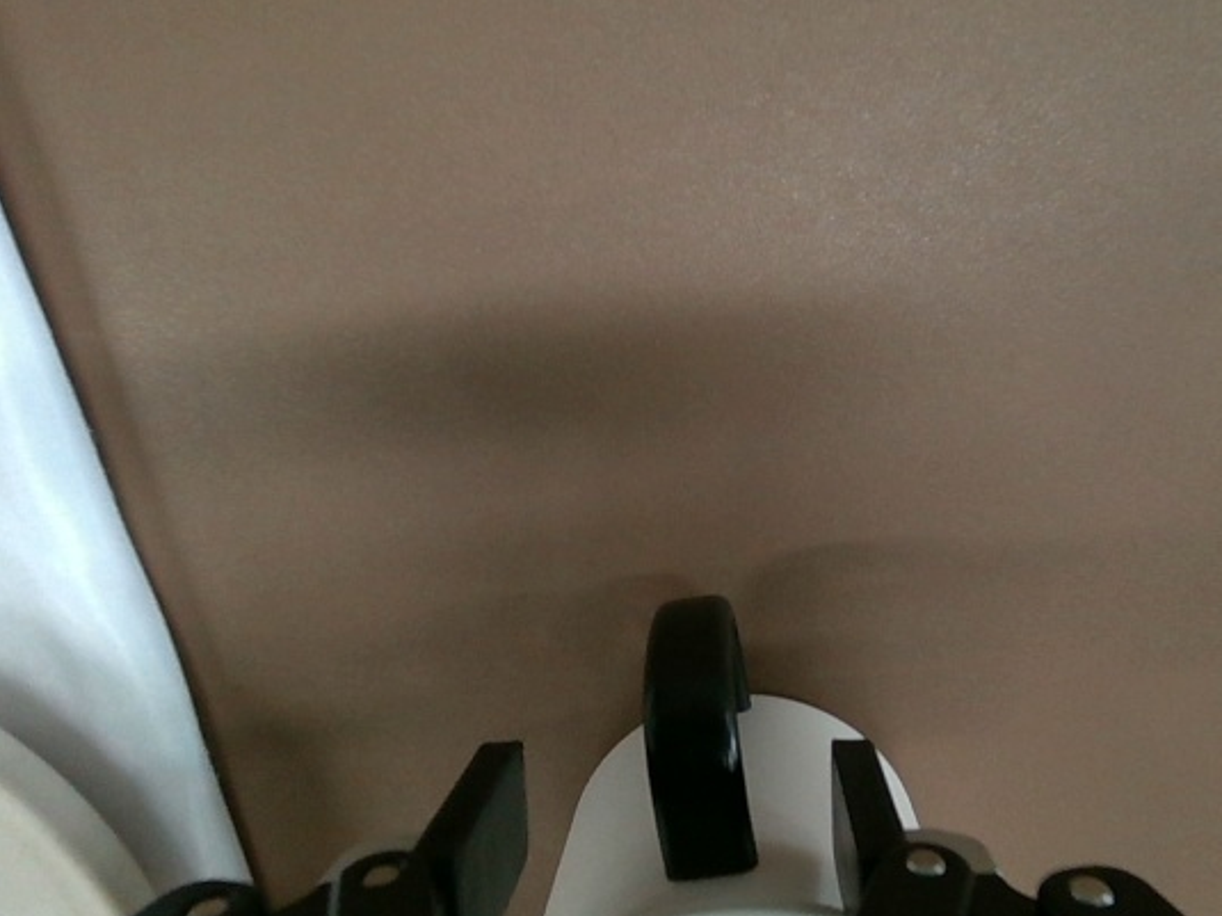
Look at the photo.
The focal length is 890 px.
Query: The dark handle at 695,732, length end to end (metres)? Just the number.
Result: 0.053
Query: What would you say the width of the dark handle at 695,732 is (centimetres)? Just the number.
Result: 1.6
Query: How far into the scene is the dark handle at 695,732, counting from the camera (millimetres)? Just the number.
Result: 150
